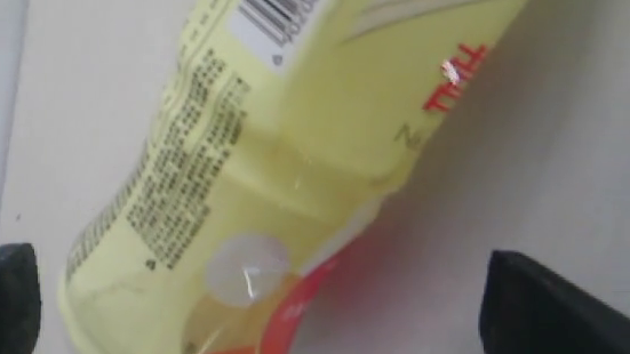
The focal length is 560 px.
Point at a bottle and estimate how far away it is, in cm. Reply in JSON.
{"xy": [276, 154], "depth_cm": 10.9}
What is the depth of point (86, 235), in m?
0.14
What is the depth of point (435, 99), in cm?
10.8
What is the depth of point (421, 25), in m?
0.10
